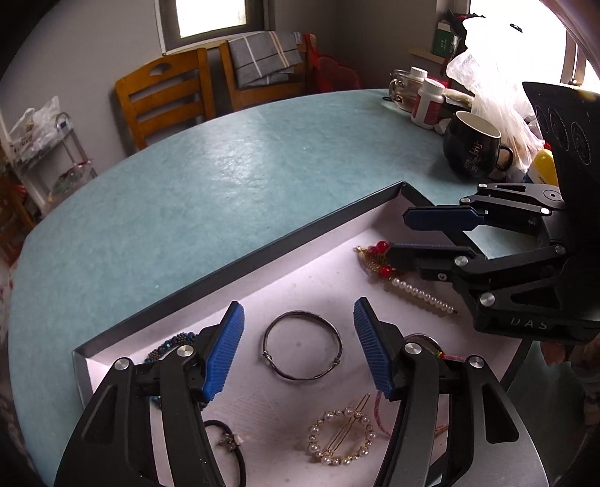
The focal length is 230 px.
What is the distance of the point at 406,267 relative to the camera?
128 millimetres

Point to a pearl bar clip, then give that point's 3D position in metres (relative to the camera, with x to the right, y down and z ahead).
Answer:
[423,295], at (0.094, 0.036, 0.154)

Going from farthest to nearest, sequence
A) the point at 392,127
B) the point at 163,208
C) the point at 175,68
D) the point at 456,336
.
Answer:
the point at 175,68, the point at 392,127, the point at 163,208, the point at 456,336

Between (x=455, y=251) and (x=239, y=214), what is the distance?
18.1 centimetres

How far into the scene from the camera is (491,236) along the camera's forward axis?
0.194 meters

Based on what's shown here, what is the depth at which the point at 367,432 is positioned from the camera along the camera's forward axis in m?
0.100

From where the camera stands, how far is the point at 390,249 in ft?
0.424

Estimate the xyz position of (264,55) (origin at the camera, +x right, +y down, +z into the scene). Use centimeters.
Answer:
(-14.5, -78.8, 69.3)

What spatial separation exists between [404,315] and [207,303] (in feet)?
0.450

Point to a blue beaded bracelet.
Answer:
(168, 343)

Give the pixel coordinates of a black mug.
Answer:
(472, 146)

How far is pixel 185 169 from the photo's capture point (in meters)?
0.262

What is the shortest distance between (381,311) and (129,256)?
23.3 cm

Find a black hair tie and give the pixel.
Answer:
(233, 450)

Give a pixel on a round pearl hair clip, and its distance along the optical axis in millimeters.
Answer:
[342,436], 103 millimeters

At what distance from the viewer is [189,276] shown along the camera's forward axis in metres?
0.173

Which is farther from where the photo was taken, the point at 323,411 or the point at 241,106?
the point at 241,106

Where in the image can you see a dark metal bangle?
[303, 346]

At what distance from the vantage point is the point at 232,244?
192mm

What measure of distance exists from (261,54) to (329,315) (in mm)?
1007

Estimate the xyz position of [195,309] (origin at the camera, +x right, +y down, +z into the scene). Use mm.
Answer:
(-69, 40, 137)

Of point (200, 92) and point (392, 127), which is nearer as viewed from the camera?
point (392, 127)

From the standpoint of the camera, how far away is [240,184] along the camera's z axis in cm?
23.9
